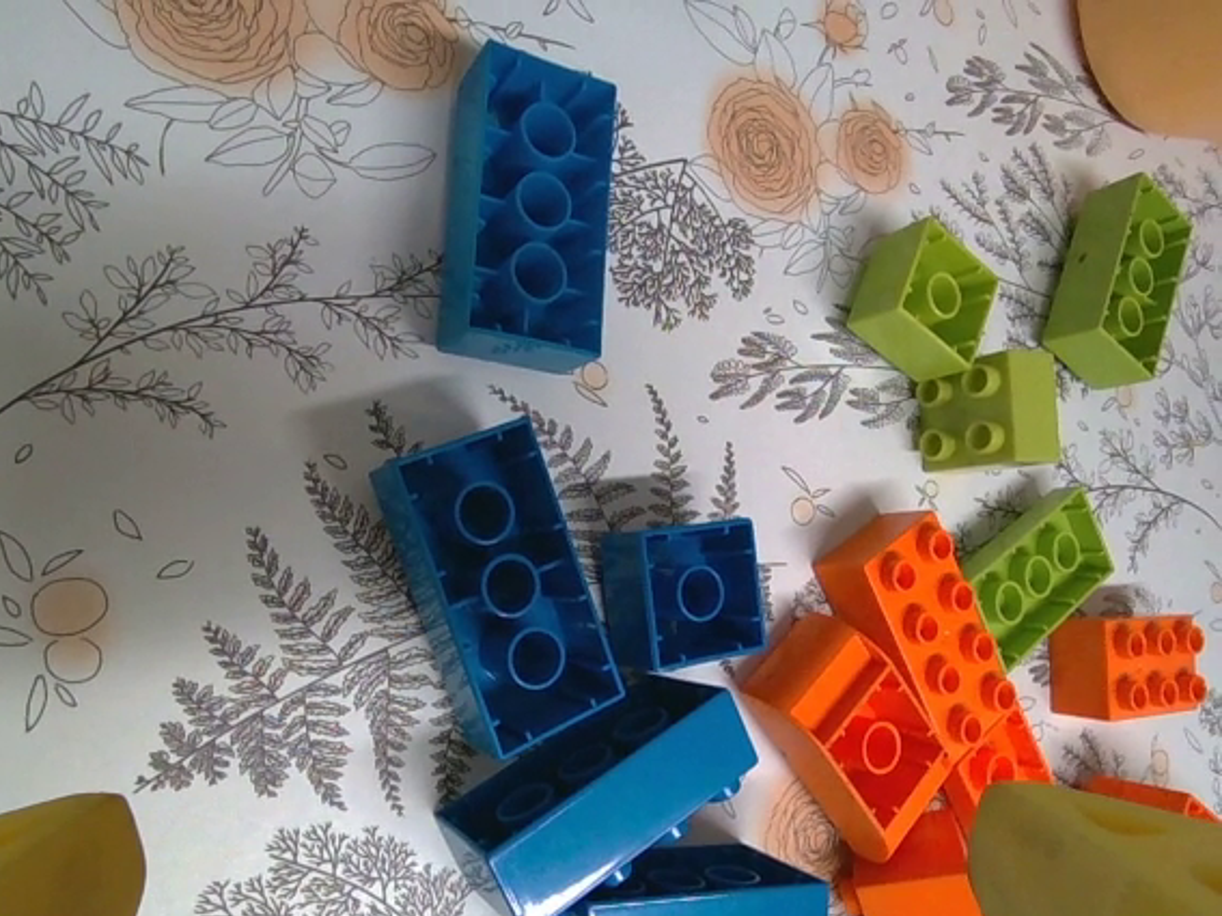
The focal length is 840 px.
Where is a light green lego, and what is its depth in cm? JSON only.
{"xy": [1123, 264], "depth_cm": 27.5}
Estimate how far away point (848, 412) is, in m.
0.244
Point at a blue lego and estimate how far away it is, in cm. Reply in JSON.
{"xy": [535, 119], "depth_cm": 18.3}
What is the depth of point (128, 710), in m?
0.161
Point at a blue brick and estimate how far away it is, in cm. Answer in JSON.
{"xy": [473, 511], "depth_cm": 17.7}
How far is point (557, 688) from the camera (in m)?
0.183
